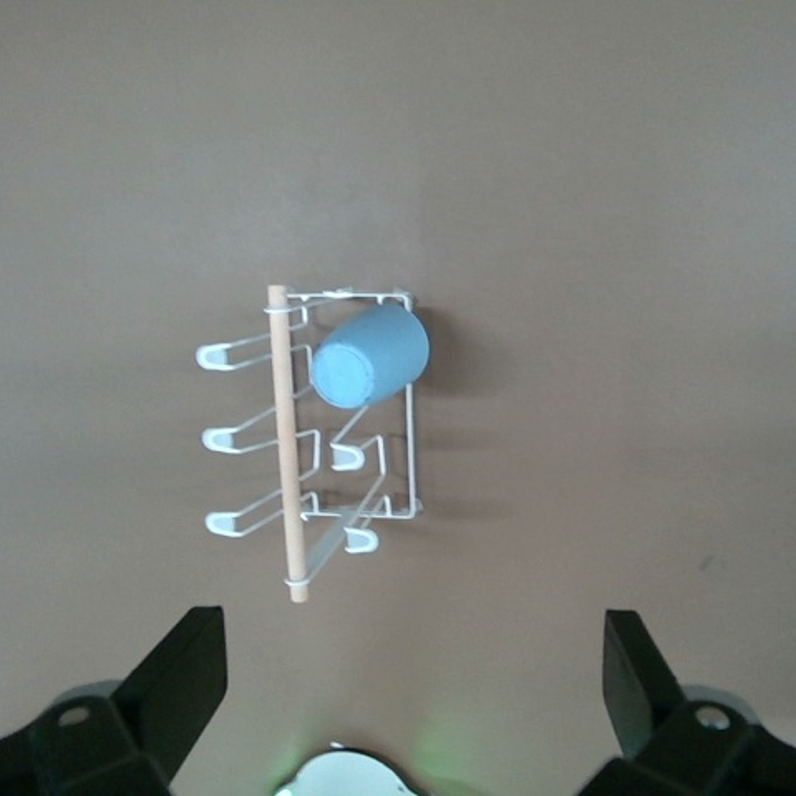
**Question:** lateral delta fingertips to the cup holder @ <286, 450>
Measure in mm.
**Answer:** 119 to the left

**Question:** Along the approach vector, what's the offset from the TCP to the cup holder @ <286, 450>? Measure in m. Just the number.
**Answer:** 0.327

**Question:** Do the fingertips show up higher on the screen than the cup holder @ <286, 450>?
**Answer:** no

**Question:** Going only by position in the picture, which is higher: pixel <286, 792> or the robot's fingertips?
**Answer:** the robot's fingertips

